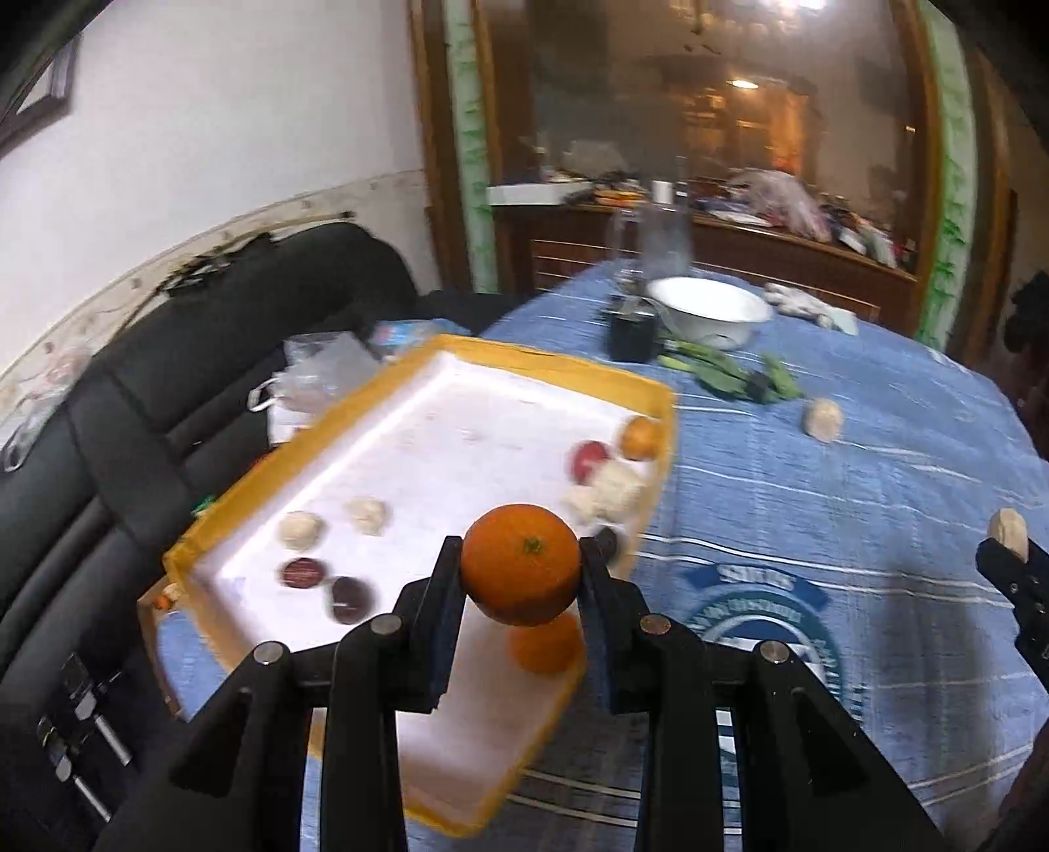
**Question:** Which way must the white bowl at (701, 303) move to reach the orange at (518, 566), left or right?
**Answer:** Left

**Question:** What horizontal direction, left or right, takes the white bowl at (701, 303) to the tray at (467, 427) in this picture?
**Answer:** Left

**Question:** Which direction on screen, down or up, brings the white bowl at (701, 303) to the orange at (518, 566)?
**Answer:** Down

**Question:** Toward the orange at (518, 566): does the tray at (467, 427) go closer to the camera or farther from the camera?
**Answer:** Closer

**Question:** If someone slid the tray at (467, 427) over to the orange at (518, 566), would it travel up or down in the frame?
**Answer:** Down

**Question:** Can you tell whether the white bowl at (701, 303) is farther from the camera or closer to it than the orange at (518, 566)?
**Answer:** Farther

